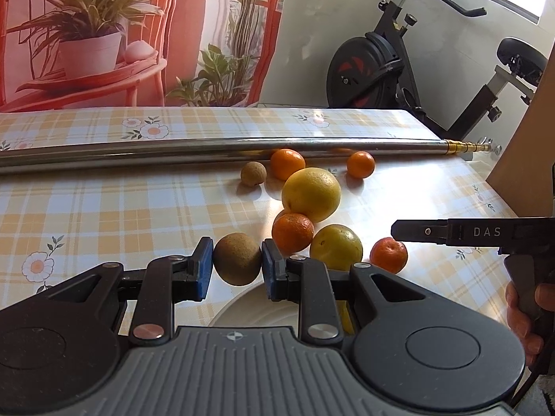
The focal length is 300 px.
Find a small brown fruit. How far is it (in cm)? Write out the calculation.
Location: (252, 175)
Edges: (240, 174), (267, 174)
Apparent span = 267 − 240 = 27 px
Physical span ≈ 2.9 cm
Distance = focal length × physical span / apparent span = 300 × 2.9 / 27 = 32.2 cm
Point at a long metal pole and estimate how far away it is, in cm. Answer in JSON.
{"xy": [161, 152], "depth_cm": 31.3}
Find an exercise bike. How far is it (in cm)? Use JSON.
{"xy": [399, 64], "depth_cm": 102.0}
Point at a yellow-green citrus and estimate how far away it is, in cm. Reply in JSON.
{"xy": [336, 246], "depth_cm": 23.0}
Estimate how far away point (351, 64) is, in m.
1.285
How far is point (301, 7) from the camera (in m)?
1.280
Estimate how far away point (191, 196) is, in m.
0.300
